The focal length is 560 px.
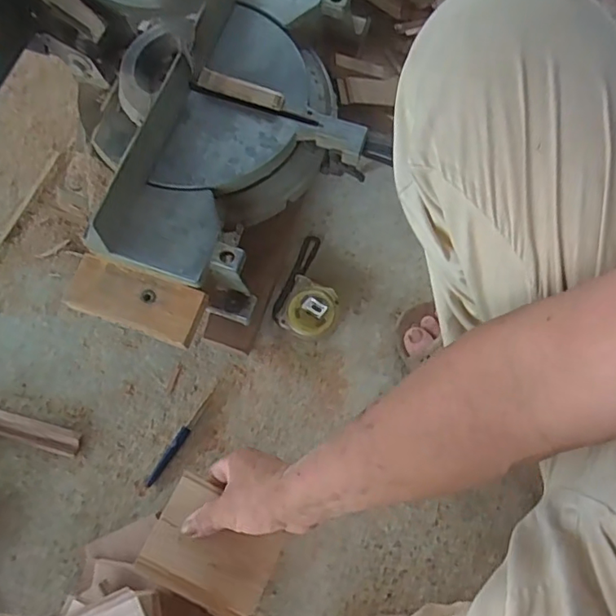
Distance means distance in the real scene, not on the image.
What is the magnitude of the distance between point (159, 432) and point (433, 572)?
33.0cm

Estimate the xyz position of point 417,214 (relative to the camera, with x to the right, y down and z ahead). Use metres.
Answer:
(0.080, -0.068, 0.410)

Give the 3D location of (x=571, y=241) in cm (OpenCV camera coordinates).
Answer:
(15.6, -3.9, 33.2)

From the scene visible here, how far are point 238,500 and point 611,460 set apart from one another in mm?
297

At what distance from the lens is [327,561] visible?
588mm

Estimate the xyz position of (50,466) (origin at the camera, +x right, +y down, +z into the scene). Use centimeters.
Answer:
(-27.9, 17.2, 60.9)

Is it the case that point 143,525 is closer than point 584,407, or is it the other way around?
point 584,407

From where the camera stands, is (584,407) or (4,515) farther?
(4,515)

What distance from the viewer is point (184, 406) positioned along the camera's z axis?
635mm

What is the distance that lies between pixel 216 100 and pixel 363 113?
0.205 meters

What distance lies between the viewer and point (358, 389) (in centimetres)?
64.8

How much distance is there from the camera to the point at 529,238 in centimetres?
34.1

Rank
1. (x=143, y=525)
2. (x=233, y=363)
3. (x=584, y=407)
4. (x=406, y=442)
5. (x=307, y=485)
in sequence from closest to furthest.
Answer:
(x=584, y=407), (x=406, y=442), (x=307, y=485), (x=143, y=525), (x=233, y=363)

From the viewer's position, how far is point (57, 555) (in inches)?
22.97

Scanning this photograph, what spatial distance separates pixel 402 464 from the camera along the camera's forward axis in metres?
0.386

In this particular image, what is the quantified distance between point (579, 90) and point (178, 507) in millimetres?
480

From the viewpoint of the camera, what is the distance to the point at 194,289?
1.887 ft

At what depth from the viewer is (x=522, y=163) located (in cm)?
32.8

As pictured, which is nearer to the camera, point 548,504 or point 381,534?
point 548,504

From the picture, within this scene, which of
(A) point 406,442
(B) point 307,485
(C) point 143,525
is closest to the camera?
(A) point 406,442

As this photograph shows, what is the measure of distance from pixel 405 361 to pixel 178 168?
1.094 feet

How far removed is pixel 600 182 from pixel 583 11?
96mm

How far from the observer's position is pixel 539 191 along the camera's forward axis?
1.080 ft
